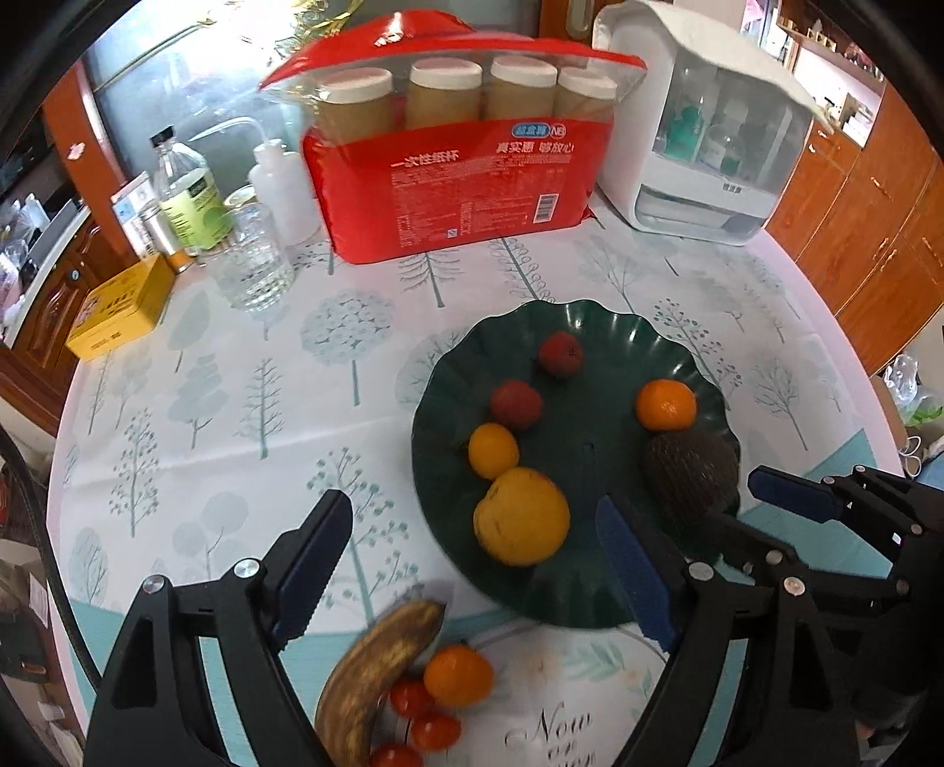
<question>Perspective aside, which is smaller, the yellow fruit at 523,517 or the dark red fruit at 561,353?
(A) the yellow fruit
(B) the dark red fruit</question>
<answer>B</answer>
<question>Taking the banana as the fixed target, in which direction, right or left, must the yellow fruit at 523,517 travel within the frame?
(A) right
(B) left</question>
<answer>B</answer>
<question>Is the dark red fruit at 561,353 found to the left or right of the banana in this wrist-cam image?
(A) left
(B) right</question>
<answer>B</answer>
